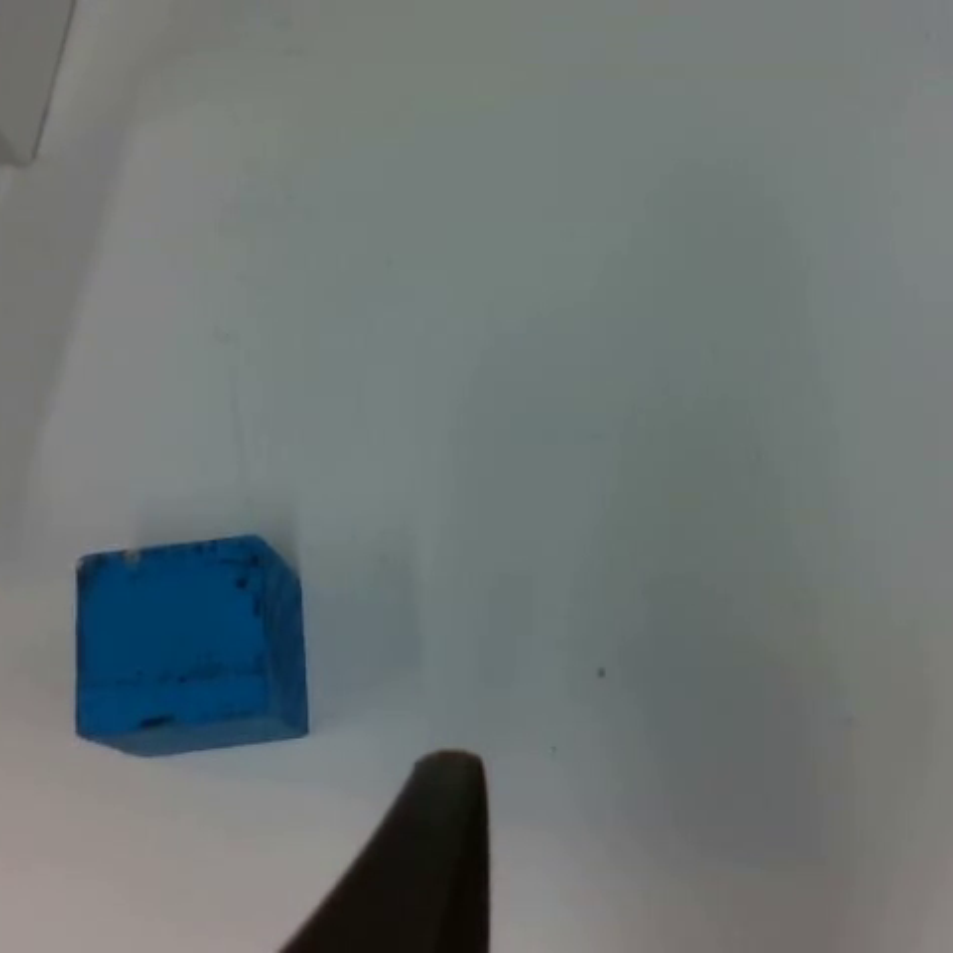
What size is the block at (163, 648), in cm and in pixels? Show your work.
True span ≈ 6.5 cm
Opposite edges: (76, 655), (304, 638)
Span in the image = √((304 − 76)² + (655 − 638)²) = 229 px
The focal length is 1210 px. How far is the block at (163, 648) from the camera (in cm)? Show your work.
Distance = focal length × true span / span in the image = 1210 × 6.5 / 229 = 34.3 cm
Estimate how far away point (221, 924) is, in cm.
34.4
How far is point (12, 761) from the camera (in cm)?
36.0
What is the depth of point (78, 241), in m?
0.418
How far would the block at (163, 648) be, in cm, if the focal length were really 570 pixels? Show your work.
Distance = focal length × true span / span in the image = 570 × 6.5 / 229 = 16.2 cm
